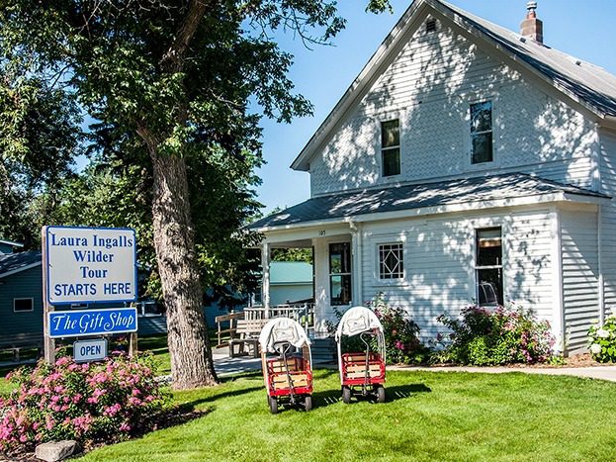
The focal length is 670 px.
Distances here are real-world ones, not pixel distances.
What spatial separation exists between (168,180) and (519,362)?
7.63 metres

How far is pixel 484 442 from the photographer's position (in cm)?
754

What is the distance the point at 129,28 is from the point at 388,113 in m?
8.09

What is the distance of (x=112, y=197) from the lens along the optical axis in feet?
76.3

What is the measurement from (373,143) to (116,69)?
918 cm

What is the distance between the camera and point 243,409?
998 cm

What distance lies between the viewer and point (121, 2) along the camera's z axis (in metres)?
12.5

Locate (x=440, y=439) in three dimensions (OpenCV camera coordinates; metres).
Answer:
(1.52, 2.39, 7.74)

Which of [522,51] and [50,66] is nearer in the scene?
[50,66]

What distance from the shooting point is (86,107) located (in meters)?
12.4

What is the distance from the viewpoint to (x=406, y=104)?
58.8 ft

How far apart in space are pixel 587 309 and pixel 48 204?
34.4m

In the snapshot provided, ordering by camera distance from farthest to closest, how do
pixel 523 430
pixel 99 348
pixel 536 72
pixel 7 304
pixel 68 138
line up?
pixel 7 304
pixel 68 138
pixel 536 72
pixel 99 348
pixel 523 430

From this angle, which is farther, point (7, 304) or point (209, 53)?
point (7, 304)

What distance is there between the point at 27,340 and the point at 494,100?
17264 millimetres

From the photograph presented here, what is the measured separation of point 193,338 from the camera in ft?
39.9

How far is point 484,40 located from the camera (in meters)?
16.0

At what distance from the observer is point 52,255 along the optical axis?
929cm

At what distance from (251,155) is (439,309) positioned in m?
16.3

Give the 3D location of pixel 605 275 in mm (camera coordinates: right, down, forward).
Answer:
(6444, 963, 14614)

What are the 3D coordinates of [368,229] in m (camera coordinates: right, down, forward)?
(1.46, -0.05, 16.36)

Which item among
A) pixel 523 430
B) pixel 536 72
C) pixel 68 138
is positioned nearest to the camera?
pixel 523 430

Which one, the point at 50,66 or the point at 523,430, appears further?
the point at 50,66
